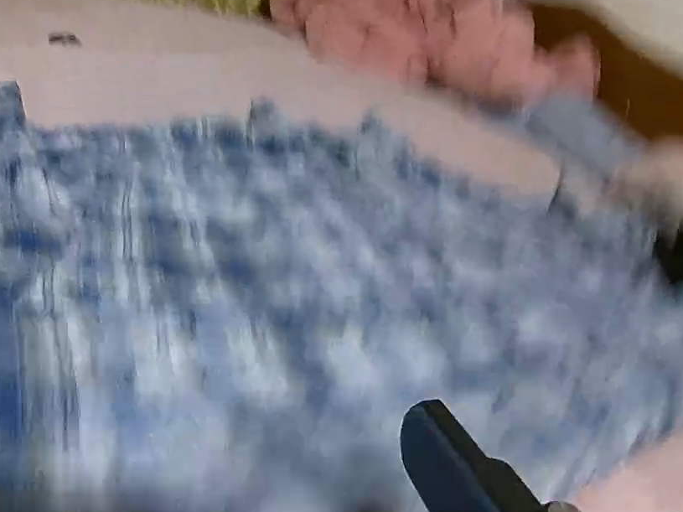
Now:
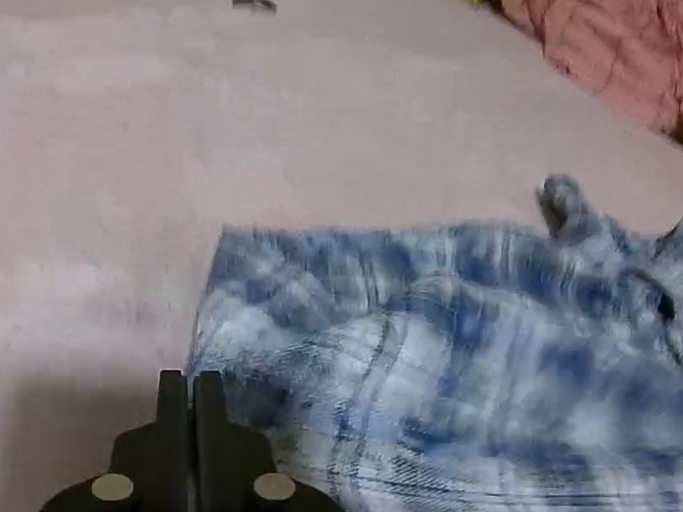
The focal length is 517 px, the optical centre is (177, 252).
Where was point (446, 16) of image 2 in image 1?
[219, 28]
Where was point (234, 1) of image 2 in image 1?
[49, 39]
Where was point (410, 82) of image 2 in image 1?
[167, 70]
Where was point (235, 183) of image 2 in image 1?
[48, 116]
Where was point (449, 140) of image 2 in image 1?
[185, 93]
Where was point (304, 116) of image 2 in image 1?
[89, 90]
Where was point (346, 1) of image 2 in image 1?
[133, 29]
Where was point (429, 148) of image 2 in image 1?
[169, 98]
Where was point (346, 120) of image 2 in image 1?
[115, 89]
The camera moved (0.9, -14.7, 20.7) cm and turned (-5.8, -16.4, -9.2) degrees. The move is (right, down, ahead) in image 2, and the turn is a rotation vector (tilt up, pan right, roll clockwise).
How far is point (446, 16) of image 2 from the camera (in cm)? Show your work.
Same point in image 1: (219, 28)
Lens distortion: too large to triangulate
Depth ≈ 68.6 cm
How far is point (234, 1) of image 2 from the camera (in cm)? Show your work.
Same point in image 1: (49, 39)
Lens distortion: too large to triangulate
Depth ≈ 52.0 cm
